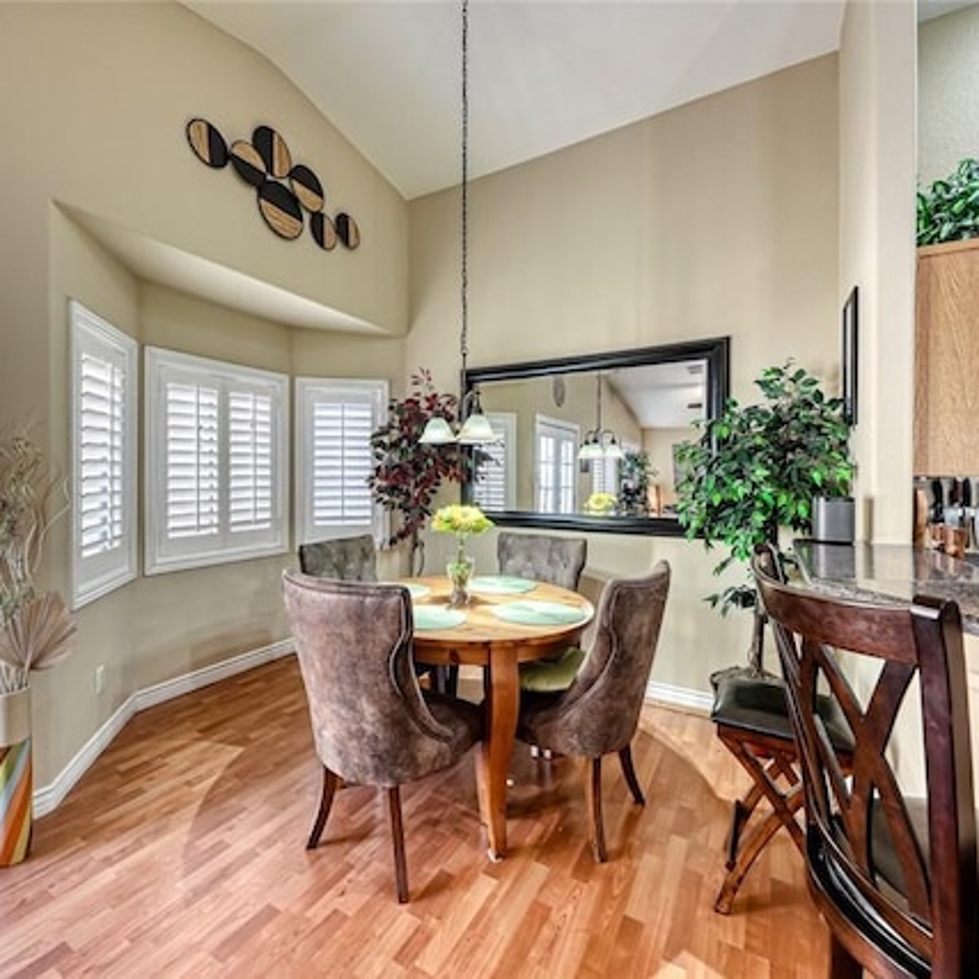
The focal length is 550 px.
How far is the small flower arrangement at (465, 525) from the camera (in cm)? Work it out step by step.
Edges: (435, 511), (491, 529)
Actual size: about 28.0 cm
Size in pixels = sqrt((491 - 435)^2 + (529 - 511)^2) = 59 px
Depth = focal length * actual size / size in pixels = 550 * 28.0 / 59 = 261.0 cm
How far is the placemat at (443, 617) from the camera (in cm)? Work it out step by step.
Edges: (412, 617), (467, 617)
Actual size: about 22.9 cm
Size in pixels = 467 - 412 = 55 px
Depth = focal length * actual size / size in pixels = 550 * 22.9 / 55 = 229.0 cm
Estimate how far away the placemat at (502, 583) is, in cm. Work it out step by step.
Edges: (468, 585), (536, 585)
Actual size: about 36.8 cm
Size in pixels = 536 - 468 = 68 px
Depth = focal length * actual size / size in pixels = 550 * 36.8 / 68 = 297.6 cm
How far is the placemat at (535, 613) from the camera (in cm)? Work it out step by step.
Edges: (493, 611), (589, 615)
Actual size: about 41.7 cm
Size in pixels = sqrt((589 - 493)^2 + (615 - 611)^2) = 96 px
Depth = focal length * actual size / size in pixels = 550 * 41.7 / 96 = 238.9 cm
